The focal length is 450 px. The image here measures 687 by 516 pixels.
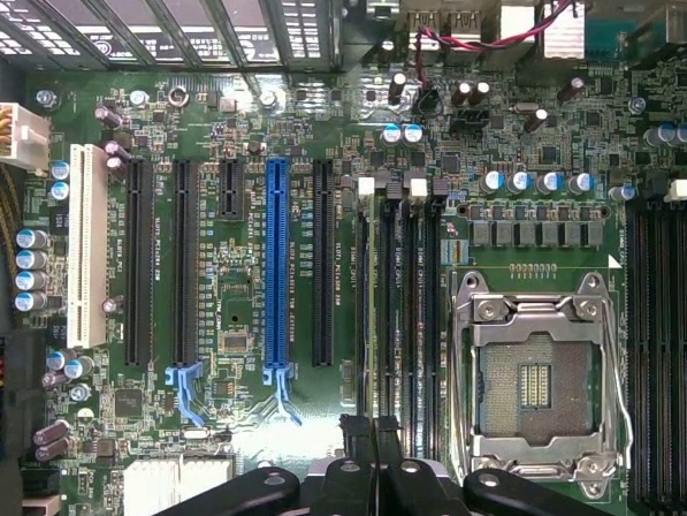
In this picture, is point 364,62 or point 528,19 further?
point 364,62

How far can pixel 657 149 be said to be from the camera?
213 mm

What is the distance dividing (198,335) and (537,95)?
0.637 ft

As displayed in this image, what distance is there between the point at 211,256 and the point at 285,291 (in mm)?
38

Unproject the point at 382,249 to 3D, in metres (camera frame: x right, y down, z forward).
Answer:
(0.018, -0.004, 0.208)

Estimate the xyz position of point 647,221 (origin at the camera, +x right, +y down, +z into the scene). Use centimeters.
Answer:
(14.3, -1.7, 20.9)

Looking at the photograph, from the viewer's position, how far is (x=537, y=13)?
7.31 inches

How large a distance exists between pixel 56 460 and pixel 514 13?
10.96 inches

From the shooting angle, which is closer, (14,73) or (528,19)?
(528,19)

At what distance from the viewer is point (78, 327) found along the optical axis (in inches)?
7.61

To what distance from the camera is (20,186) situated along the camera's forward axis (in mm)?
206

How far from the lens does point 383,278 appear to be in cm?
20.8

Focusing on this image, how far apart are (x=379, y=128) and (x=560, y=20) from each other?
0.282 feet

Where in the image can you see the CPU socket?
(534,379)

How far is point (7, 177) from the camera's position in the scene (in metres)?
0.198

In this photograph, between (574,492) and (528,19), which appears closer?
(528,19)

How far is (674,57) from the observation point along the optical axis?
0.704ft

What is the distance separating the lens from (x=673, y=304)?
20.8cm
